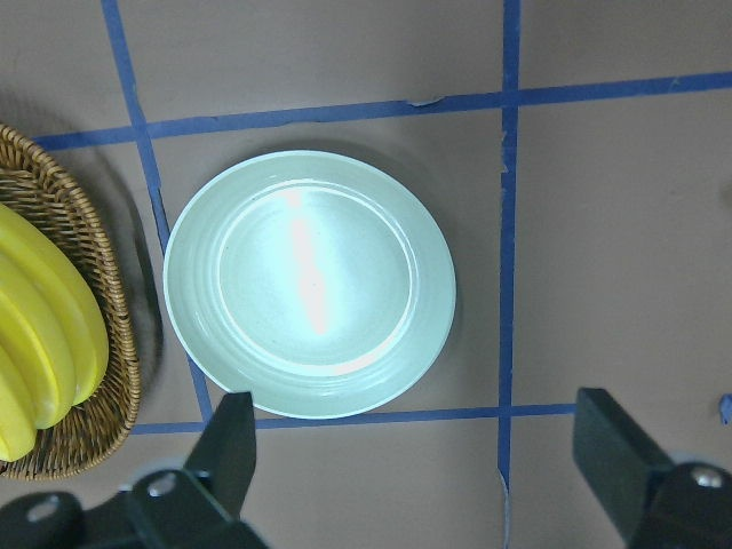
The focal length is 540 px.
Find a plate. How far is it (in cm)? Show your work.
Position in the image: (309, 273)
Opposite edges: (164, 284), (454, 284)
Size in pixels = 454 - 164 = 290 px
Physical size ≈ 19.5 cm
Depth = focal length · physical size / size in pixels = 540 · 19.5 / 290 = 36.3 cm
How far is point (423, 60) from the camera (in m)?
0.326
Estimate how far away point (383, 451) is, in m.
0.441
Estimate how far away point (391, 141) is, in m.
0.345
